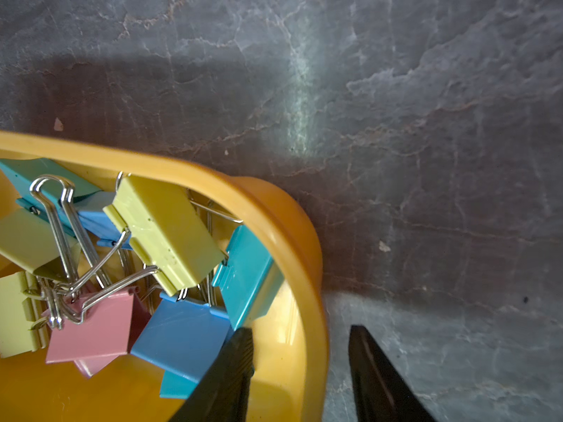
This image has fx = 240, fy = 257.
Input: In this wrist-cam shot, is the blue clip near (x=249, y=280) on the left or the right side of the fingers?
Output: left
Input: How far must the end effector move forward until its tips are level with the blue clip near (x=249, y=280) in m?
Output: 0.021
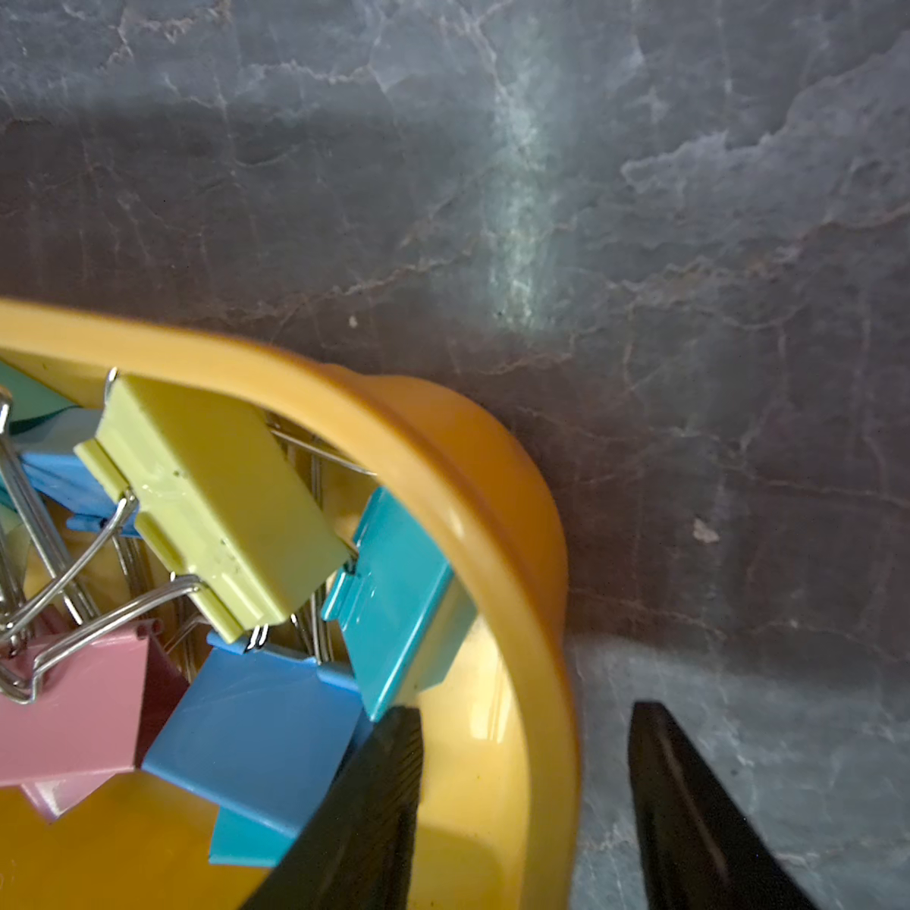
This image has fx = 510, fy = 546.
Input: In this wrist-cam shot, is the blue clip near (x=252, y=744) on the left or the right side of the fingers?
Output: left
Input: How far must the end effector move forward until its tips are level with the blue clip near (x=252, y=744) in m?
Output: 0.015
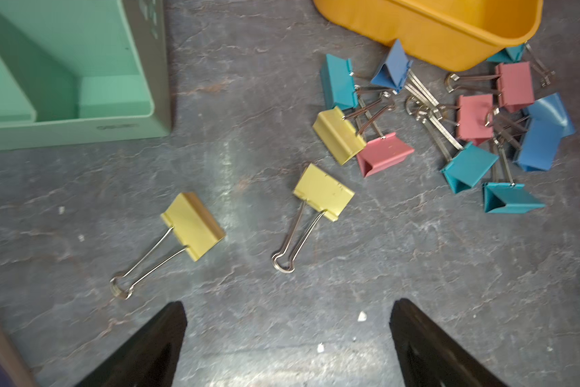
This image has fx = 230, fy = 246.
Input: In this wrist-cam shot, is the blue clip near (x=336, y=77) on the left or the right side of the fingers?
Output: right
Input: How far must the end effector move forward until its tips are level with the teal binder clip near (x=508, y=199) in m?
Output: 0.155
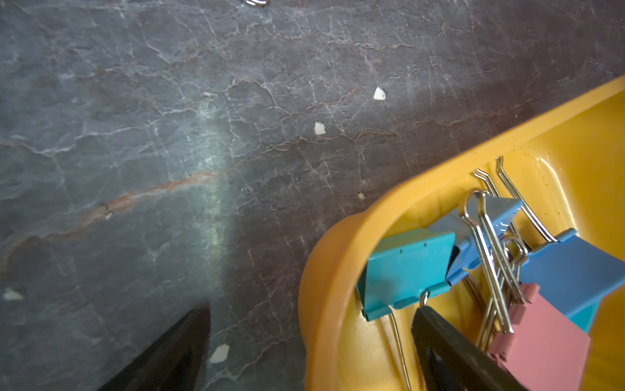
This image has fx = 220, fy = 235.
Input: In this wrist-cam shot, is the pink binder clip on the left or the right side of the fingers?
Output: right
